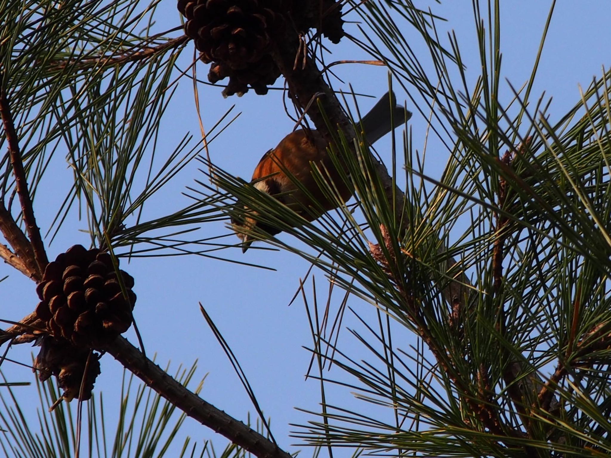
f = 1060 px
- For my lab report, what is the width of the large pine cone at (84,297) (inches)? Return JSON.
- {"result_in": 2}
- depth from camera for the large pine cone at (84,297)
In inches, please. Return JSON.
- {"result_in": 23}
